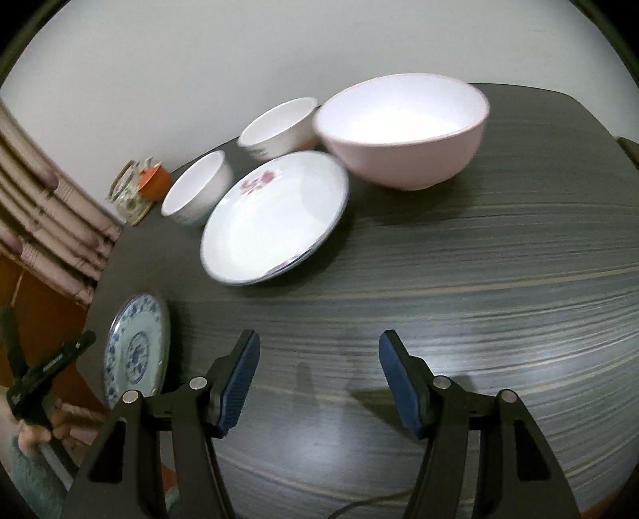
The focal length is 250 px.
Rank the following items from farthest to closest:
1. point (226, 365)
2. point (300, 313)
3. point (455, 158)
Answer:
1. point (300, 313)
2. point (455, 158)
3. point (226, 365)

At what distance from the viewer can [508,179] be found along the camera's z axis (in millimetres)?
180

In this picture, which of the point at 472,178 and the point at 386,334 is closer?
the point at 386,334

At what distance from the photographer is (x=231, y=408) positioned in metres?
0.07

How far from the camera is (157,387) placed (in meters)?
0.19

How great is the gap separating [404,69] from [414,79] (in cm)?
19.2

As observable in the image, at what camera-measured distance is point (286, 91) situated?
373mm

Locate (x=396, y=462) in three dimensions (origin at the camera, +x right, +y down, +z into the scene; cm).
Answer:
(5.0, 12.6, 11.6)

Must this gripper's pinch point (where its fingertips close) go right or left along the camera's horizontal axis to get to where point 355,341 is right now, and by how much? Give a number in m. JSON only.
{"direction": "right", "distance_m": 0.026}

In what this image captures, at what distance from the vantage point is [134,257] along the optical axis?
415 mm

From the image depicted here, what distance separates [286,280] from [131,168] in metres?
0.60

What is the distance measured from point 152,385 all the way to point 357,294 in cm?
25.2

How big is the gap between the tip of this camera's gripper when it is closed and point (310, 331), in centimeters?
6.1

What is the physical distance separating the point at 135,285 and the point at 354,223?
0.39 m

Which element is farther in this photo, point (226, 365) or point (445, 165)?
point (445, 165)

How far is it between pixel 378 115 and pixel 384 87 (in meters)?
0.04

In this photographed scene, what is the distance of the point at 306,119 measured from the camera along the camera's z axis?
255 millimetres

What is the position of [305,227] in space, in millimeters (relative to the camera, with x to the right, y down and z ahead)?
(-13, -39, 236)

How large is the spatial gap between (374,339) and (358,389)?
0.04 meters

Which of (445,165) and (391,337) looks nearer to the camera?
(391,337)

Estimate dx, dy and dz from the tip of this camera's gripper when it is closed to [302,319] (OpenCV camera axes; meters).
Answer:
(-0.014, 0.005, 0.067)

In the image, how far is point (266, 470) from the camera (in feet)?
0.45

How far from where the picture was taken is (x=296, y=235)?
238 mm

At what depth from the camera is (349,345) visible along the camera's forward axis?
17.1 centimetres

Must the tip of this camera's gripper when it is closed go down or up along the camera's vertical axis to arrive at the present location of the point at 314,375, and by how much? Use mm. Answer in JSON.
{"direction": "down", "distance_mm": 42}

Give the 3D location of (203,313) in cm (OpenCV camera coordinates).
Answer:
(-12.8, 5.1, 24.8)

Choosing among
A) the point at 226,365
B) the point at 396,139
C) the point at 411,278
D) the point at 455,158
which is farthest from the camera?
the point at 396,139
